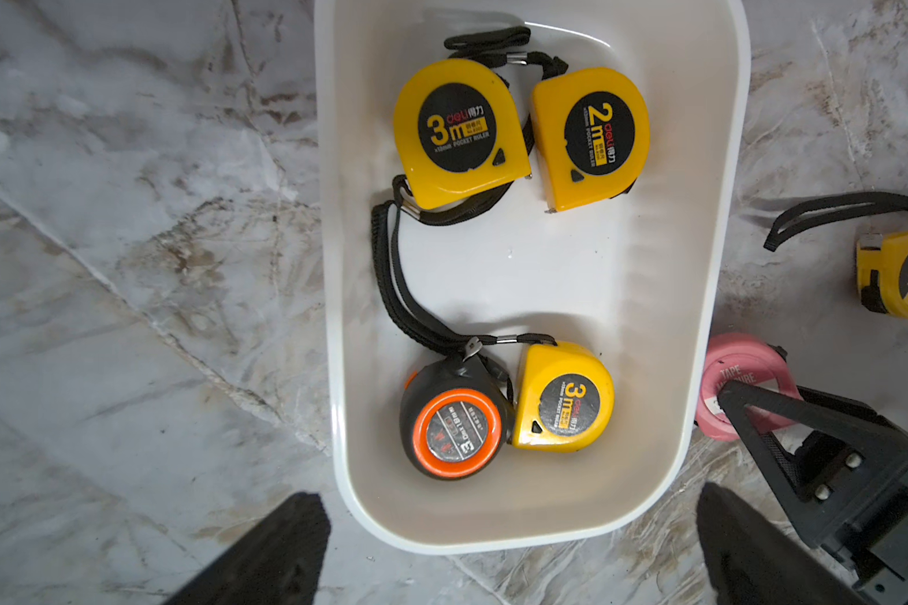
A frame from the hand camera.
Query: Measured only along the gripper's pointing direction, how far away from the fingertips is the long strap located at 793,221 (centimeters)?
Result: 18.1 cm.
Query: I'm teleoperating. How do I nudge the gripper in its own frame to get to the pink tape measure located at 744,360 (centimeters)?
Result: Right 14.5 cm, then down 5.9 cm, then forward 13.6 cm.
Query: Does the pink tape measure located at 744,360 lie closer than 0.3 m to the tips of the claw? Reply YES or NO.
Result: YES.
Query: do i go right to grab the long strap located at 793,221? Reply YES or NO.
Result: YES.
